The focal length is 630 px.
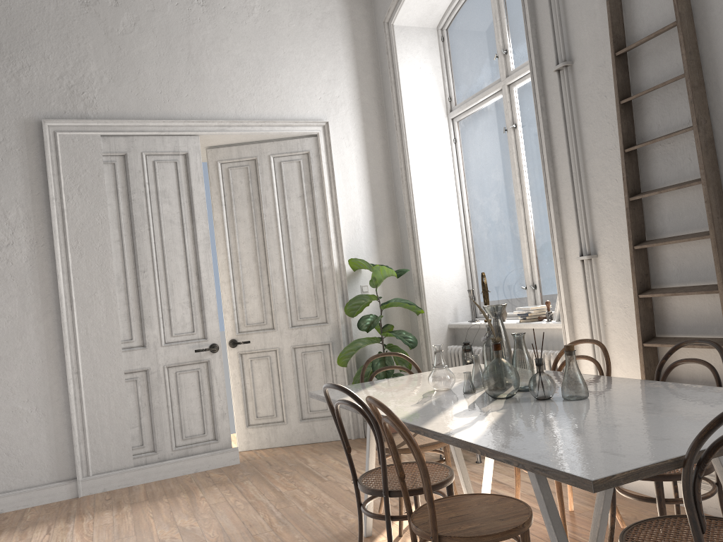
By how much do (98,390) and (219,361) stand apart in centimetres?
96

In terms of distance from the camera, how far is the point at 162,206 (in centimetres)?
525

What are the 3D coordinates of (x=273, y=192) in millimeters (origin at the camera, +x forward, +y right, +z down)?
(5779, -811, -776)

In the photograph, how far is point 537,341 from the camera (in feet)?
15.4

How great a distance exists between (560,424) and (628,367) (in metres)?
1.71

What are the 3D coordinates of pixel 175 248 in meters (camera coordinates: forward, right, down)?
(5.26, -1.56, -0.24)

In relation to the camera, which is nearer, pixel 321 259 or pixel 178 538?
pixel 178 538

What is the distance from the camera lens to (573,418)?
2.13 metres

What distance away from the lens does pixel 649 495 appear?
3454 millimetres

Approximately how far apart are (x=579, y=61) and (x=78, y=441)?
443 cm

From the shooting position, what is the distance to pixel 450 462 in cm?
342

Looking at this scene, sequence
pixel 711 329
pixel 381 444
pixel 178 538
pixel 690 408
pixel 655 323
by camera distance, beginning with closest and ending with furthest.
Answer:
pixel 690 408 → pixel 381 444 → pixel 711 329 → pixel 655 323 → pixel 178 538

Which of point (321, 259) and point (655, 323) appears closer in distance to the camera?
point (655, 323)

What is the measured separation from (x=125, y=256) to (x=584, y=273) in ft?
11.6

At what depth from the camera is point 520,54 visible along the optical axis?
4.93 metres

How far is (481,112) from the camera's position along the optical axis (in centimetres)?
549

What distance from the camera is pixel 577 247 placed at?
3821mm

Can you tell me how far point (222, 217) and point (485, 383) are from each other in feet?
12.4

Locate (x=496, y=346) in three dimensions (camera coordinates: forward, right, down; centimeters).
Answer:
(264, 57, 29)

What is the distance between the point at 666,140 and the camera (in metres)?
3.17

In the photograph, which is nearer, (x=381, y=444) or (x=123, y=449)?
(x=381, y=444)

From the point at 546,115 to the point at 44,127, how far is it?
12.3 feet

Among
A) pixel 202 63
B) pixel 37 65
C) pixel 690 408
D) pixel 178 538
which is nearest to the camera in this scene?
pixel 690 408
